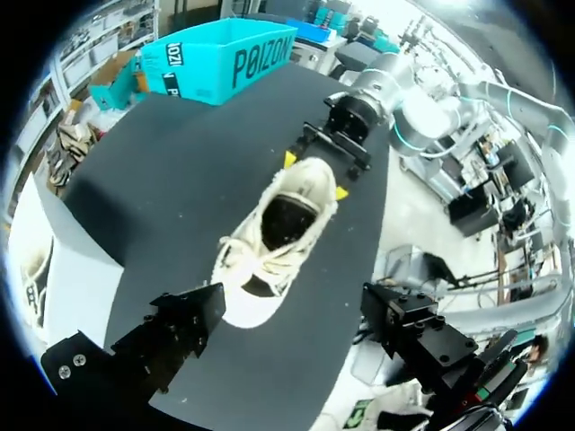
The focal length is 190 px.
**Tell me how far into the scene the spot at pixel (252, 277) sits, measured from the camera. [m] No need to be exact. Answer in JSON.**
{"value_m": 0.19}

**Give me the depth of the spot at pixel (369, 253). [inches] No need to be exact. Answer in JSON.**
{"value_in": 13}

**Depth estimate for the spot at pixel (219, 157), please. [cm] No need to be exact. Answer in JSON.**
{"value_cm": 31}

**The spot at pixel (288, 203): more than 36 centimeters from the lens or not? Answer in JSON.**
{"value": false}

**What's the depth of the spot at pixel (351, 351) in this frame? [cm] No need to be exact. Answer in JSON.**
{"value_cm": 85}

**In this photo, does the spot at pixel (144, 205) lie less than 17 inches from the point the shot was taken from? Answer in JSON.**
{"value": true}

